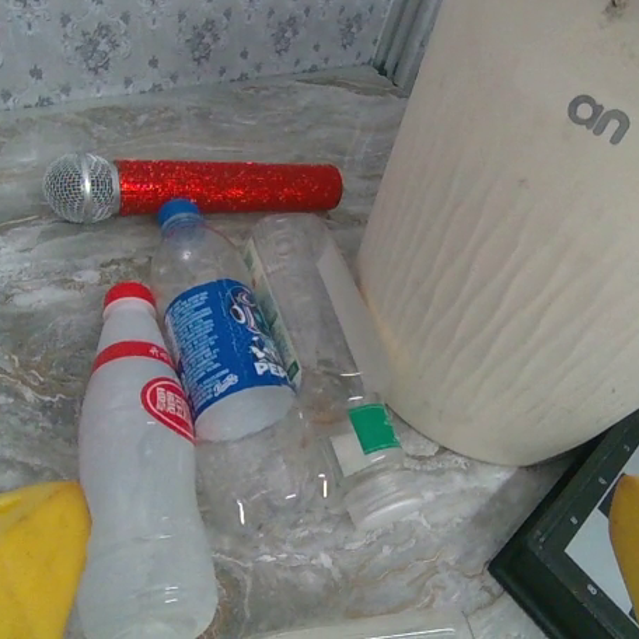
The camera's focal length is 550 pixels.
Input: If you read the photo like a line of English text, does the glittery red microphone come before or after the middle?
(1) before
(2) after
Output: (1) before
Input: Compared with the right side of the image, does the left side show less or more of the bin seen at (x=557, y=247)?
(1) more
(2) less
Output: (2) less
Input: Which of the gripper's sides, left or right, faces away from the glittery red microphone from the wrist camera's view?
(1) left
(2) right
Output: (2) right
